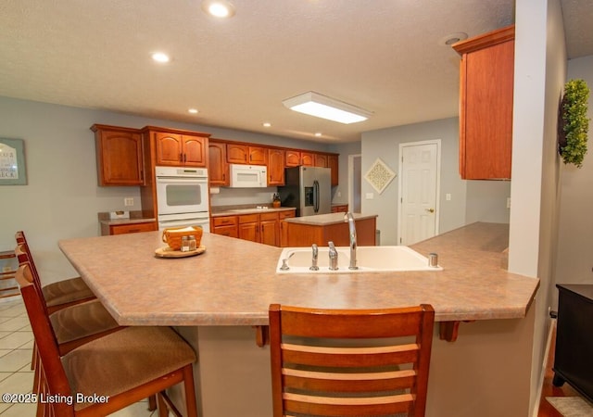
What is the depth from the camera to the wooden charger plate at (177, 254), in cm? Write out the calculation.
Edge pixels: (154, 253), (205, 251)
Actual size parallel to the image plane: about 30.5 cm
Size in pixels = sqrt((205 - 154)^2 + (253 - 251)^2) = 51 px
Focal length: about 280 px
Depth = focal length * actual size / size in pixels = 280 * 30.5 / 51 = 167.5 cm
